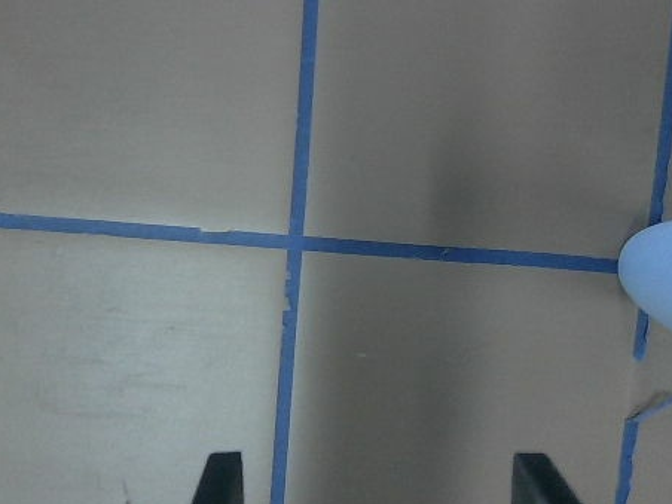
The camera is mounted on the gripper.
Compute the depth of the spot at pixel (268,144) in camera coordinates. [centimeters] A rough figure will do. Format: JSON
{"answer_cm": 45}
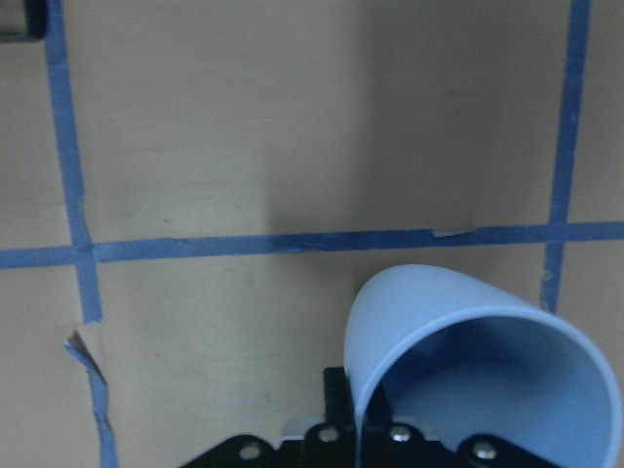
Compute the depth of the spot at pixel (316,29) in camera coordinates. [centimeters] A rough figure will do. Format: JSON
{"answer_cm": 21}
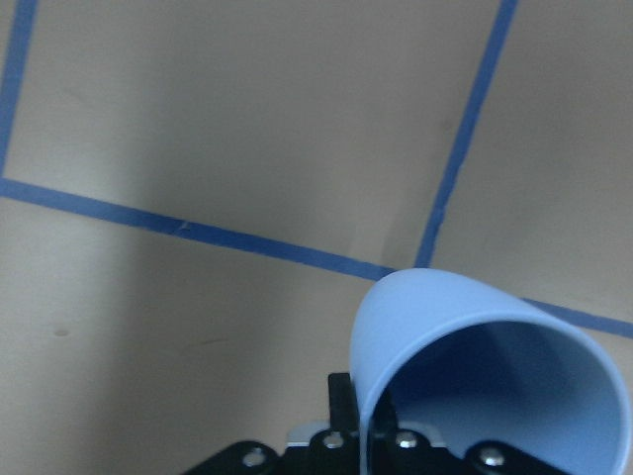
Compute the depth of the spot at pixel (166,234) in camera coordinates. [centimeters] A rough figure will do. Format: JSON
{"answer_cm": 26}
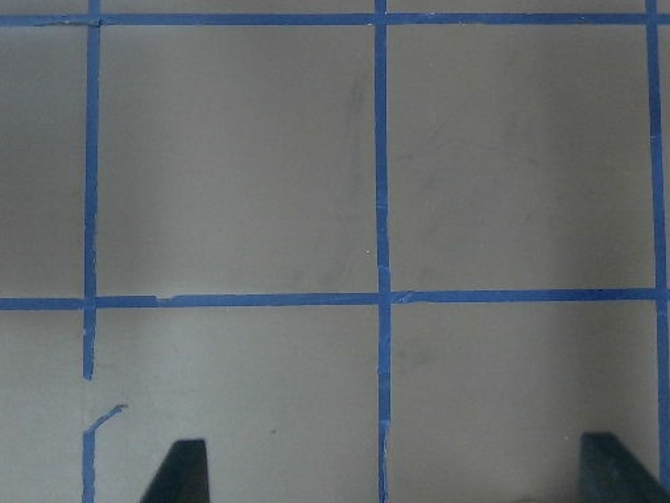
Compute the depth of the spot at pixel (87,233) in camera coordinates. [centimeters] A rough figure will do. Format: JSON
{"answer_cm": 51}
